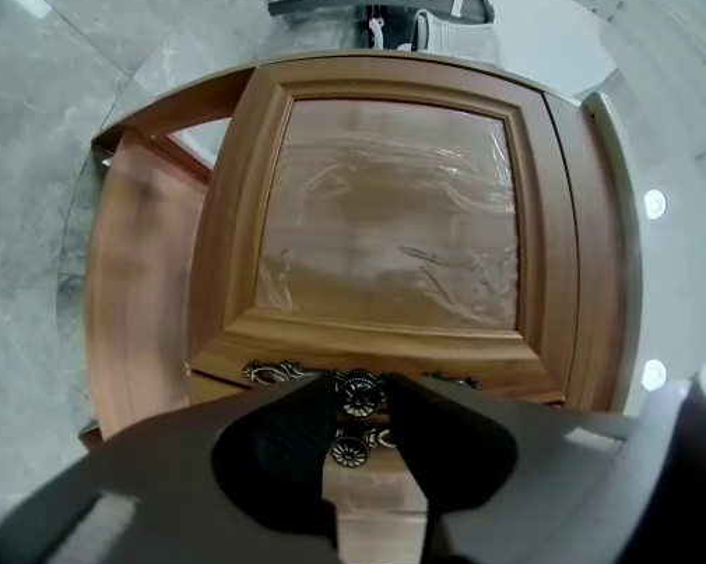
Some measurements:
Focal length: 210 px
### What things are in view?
A wooden cabinet with a framed panel, ornate metal handles, a black gripper and a grey tiled floor are in view.

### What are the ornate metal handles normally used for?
Pulling open doors or drawers

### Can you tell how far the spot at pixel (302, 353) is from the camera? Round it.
Approximately 11cm

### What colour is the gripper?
Black and dark grey

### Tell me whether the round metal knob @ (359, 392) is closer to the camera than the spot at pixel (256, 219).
Yes

